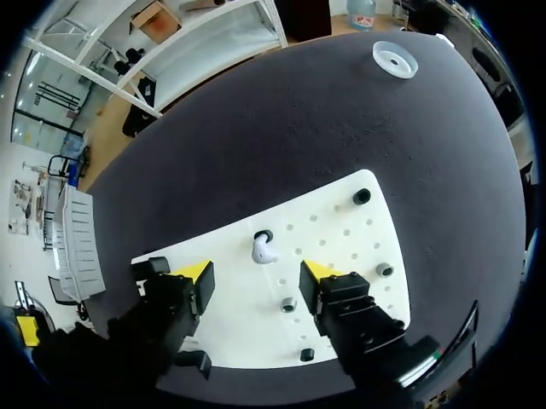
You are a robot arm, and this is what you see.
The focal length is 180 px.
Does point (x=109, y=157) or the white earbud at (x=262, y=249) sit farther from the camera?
point (x=109, y=157)
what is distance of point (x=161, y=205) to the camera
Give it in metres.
around 0.194 m
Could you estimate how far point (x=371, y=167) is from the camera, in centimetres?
around 13.2 cm
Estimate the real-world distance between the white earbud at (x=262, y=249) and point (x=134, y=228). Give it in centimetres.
around 20.5 cm
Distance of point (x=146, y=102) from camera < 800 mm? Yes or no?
no
